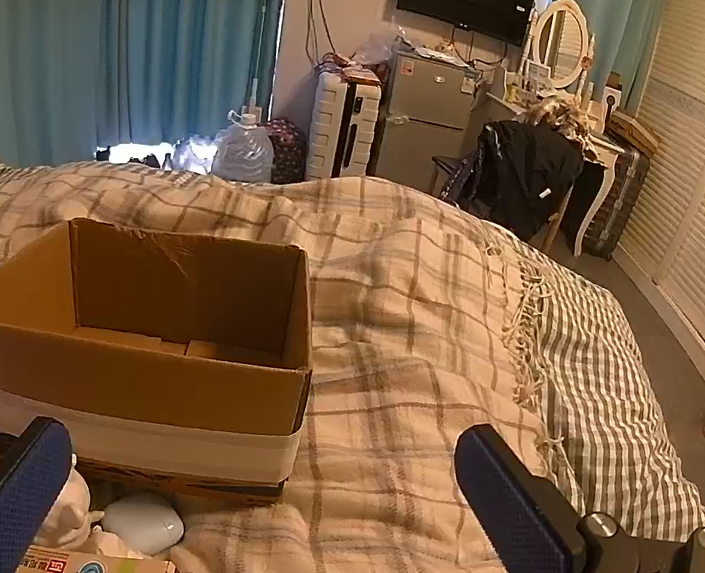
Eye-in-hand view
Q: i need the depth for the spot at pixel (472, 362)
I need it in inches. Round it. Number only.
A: 17
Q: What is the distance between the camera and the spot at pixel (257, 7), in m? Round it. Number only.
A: 2.05
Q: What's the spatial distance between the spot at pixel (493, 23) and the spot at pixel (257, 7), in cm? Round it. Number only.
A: 125
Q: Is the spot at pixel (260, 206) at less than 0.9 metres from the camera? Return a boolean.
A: True
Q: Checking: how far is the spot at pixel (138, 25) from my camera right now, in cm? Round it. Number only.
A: 196
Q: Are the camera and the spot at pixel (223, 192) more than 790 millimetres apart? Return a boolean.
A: False
